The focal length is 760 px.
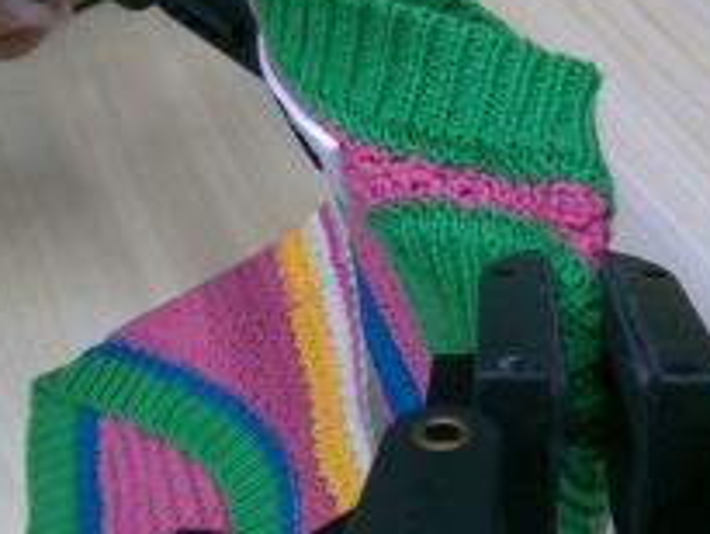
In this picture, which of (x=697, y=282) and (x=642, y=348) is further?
(x=697, y=282)

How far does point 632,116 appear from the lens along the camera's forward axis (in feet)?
0.925

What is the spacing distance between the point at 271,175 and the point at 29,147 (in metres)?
0.113

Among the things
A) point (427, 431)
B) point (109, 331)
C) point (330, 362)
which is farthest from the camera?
point (109, 331)

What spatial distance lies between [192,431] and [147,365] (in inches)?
1.21

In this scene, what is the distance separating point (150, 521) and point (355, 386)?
7.0 cm

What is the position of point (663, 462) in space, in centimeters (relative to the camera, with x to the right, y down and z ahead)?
(3.0, 1.9, 7.1)

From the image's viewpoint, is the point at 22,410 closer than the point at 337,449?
No

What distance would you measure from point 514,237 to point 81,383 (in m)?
0.201

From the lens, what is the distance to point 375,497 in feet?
0.203

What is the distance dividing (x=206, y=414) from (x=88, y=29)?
0.740 feet

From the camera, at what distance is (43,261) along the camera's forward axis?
1.032ft

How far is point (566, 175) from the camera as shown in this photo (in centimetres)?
11.4

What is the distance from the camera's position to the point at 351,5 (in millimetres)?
121

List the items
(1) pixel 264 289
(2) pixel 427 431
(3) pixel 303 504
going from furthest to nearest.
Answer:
(1) pixel 264 289 > (3) pixel 303 504 > (2) pixel 427 431

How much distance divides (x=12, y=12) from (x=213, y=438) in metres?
0.137

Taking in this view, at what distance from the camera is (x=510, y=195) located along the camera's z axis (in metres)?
0.115

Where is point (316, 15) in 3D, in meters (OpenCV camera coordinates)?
(-0.006, -0.041, 0.126)

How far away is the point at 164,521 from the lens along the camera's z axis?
0.772 feet

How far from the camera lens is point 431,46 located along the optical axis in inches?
4.70

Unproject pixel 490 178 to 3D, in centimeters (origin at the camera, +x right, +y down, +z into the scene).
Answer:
(2.2, -1.4, 11.7)

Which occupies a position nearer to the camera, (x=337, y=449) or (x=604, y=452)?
(x=604, y=452)

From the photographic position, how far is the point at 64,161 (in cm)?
34.2
